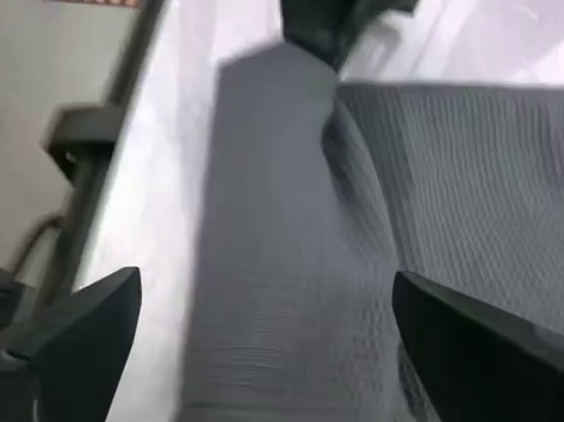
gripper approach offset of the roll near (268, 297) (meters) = 0.044
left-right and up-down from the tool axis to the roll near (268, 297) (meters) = right 0.005, then down 0.033
